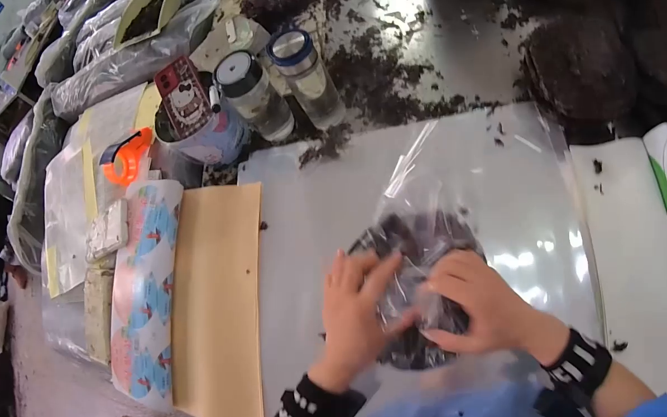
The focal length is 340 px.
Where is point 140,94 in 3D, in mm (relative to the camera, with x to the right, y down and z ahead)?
(-503, -272, 739)

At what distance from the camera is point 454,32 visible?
0.582 m

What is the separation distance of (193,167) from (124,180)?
17.2cm

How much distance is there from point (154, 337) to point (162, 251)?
152 mm

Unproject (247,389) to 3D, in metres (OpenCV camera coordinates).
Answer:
(-0.142, 0.282, 0.473)

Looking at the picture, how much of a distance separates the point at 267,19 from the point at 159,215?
47.5cm

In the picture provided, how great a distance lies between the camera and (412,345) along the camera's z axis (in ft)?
1.207

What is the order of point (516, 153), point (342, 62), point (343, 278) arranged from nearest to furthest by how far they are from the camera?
point (343, 278) → point (516, 153) → point (342, 62)

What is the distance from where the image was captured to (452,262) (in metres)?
0.333

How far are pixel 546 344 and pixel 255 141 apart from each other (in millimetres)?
560

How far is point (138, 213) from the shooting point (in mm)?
571

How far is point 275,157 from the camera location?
0.600m

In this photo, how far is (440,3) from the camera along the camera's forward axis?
616 mm

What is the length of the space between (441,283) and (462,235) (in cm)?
7.5

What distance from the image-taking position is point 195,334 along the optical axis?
0.519m

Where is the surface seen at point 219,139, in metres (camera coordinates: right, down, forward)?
(-0.196, -0.112, 0.553)

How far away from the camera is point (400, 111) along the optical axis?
55.9cm

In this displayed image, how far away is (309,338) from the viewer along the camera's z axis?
48.3 cm

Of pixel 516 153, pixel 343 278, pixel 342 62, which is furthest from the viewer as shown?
pixel 342 62

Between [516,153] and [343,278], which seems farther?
[516,153]

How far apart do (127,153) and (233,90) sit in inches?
14.08
